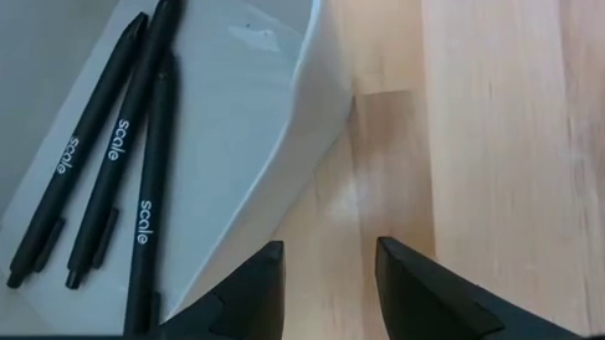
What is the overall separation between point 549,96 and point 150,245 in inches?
6.17

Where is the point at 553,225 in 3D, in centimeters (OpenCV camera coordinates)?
(8.0, 1.8, 13.0)

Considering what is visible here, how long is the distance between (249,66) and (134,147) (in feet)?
0.203

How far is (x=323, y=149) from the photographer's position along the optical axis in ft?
0.470

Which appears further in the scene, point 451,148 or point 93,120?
point 93,120

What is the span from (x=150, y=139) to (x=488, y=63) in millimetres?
130

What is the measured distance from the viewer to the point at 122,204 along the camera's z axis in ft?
0.574

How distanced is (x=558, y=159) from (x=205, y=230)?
12.9cm

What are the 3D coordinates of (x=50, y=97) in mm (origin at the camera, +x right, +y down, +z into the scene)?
(-114, -33, 179)

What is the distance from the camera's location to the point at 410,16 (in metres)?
0.148

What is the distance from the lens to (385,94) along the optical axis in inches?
5.82

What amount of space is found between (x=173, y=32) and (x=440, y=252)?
0.453ft

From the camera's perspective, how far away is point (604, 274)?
0.125 m

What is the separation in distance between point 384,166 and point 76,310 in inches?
5.92

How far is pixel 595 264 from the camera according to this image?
12.6cm

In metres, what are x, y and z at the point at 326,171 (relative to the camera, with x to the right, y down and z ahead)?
(0.009, 0.001, 0.152)

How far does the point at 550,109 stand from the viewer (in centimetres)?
13.3

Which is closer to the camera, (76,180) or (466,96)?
(466,96)

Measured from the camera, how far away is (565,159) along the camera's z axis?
0.131 m

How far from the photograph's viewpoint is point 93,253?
17.5 centimetres

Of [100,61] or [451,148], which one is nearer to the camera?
[451,148]
